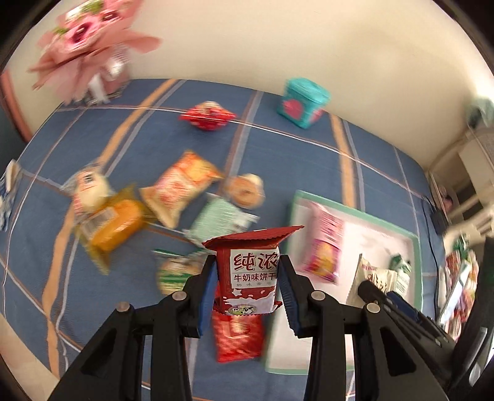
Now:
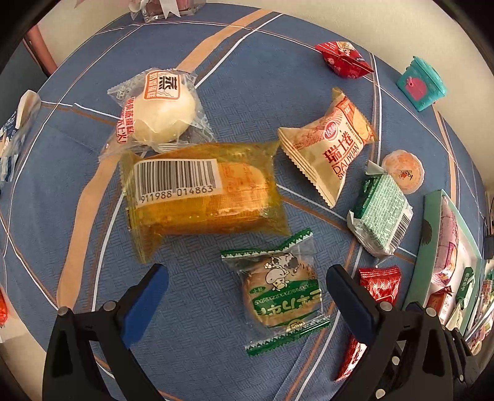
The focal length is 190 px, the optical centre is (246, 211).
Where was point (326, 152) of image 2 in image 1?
[160, 197]
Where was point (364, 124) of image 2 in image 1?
[199, 169]
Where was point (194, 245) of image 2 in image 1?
[110, 259]
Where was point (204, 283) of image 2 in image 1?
[115, 279]
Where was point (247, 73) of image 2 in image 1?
[139, 152]
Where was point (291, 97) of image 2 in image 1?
[163, 163]
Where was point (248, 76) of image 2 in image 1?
[139, 154]
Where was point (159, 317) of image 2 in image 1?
[97, 302]
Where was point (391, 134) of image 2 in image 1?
[249, 162]
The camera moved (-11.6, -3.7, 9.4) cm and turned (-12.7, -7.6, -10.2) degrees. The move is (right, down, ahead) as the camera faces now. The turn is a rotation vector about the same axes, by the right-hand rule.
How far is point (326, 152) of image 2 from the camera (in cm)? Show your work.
In image 1: (160, 197)
Lens distortion: too large to triangulate
Depth by eye ≈ 11.4 cm
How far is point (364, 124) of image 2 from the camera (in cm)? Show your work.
In image 1: (199, 169)
Lens distortion: too large to triangulate
Depth by eye ≈ 12.9 cm
